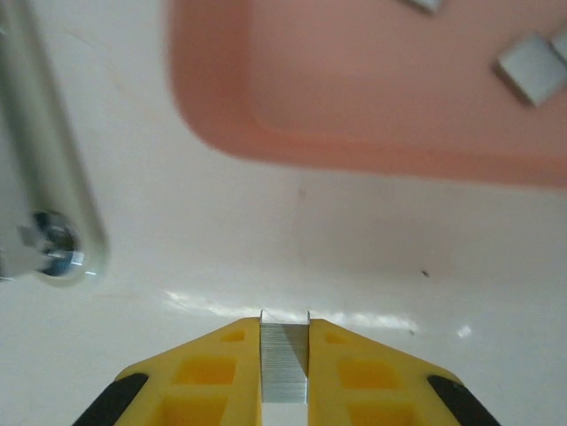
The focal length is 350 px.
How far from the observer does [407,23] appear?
0.364 feet

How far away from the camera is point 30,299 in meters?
0.162

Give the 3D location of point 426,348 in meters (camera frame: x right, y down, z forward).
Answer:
(0.054, 0.050, 0.129)

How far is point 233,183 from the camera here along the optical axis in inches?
5.20

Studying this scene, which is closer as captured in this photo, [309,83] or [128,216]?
[309,83]

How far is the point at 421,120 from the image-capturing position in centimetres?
11.5

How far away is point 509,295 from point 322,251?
66mm

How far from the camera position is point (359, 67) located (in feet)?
0.381

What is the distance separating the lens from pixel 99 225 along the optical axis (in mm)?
147

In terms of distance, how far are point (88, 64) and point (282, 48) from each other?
0.077m

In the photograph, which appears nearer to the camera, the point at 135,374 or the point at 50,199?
the point at 135,374

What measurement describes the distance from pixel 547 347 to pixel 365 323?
0.062 m

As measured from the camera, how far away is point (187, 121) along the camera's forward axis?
0.131 m

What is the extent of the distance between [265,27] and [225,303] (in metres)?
0.104

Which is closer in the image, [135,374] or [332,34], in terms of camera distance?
[135,374]

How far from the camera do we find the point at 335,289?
131 mm

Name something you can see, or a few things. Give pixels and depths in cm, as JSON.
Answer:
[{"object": "pink tray", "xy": [354, 146], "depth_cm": 12.1}, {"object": "staple strip", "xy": [283, 364], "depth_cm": 8.4}]

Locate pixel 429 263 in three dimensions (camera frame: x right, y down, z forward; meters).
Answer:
(0.052, 0.018, 0.123)
